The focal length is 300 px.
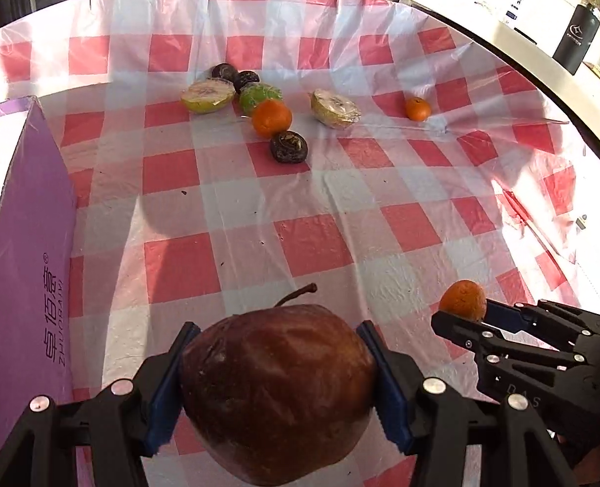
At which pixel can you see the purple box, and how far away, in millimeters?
(29, 273), 119 millimeters

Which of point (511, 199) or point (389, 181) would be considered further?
point (511, 199)

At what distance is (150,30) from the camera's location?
0.280 m

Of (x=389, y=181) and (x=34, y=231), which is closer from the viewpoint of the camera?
(x=34, y=231)

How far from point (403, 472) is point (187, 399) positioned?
0.192m

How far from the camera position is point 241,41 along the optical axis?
355mm

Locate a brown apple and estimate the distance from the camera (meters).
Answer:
[275, 391], 0.067 meters

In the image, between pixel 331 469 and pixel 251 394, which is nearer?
pixel 251 394

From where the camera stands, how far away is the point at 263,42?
14.53 inches

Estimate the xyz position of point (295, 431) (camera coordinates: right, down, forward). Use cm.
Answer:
(0.0, 4.7, 6.6)

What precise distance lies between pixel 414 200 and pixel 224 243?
0.702 ft

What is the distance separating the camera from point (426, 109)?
0.419 metres

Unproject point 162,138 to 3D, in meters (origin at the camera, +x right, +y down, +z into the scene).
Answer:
(-0.154, -0.121, 0.304)

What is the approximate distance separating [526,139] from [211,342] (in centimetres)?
45.7

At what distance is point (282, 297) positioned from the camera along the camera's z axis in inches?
8.99

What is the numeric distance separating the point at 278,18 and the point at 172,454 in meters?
0.501

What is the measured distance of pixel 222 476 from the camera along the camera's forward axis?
0.491 ft

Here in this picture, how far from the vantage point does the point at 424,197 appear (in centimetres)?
33.4

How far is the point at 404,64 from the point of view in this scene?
42.6 centimetres
